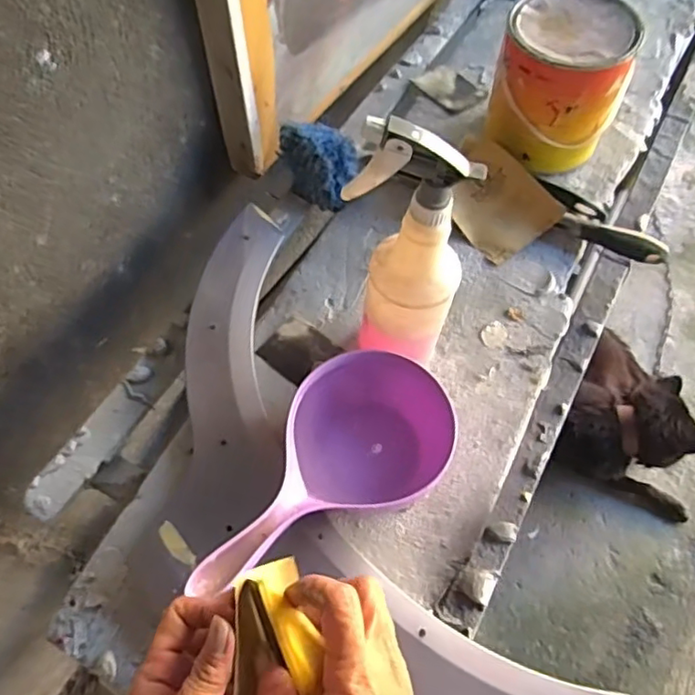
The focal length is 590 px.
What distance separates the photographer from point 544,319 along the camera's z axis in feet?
2.333

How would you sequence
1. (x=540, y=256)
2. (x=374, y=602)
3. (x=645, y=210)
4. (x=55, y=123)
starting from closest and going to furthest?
(x=374, y=602) → (x=55, y=123) → (x=540, y=256) → (x=645, y=210)

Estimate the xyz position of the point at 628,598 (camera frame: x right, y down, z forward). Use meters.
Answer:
(0.666, 0.596, 1.402)

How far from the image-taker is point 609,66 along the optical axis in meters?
0.690

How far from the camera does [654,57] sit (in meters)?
0.953

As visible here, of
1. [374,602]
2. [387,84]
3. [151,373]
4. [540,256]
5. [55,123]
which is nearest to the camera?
[374,602]

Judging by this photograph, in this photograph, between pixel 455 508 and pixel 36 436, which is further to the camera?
pixel 36 436

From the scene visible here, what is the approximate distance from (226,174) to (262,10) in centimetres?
23.3

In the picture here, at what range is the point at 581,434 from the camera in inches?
54.67

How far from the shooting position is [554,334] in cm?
69.9

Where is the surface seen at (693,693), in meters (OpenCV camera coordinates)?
(0.768, 0.769, 1.311)

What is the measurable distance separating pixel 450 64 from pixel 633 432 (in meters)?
0.931

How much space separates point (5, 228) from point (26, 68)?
0.155 metres

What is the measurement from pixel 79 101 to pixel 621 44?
0.607m

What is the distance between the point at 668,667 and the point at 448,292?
1.270 metres

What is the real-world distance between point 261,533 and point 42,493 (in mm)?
275

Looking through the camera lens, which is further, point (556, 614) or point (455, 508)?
point (556, 614)

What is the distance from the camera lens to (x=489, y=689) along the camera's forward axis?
0.496 meters

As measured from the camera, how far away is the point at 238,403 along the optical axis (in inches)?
24.75

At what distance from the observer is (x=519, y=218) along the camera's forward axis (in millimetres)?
762

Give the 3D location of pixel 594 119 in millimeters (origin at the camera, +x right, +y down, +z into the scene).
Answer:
(311, -288, 759)

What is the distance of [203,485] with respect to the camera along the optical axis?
1.946 feet

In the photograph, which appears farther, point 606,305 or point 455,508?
point 606,305
